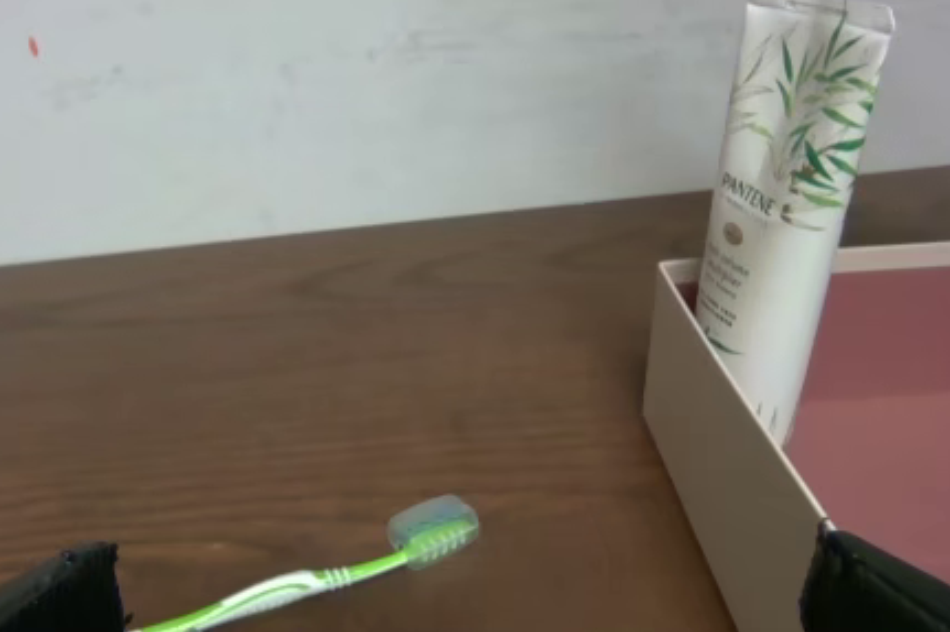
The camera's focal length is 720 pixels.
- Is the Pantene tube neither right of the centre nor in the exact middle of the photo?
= no
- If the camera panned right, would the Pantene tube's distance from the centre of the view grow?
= no
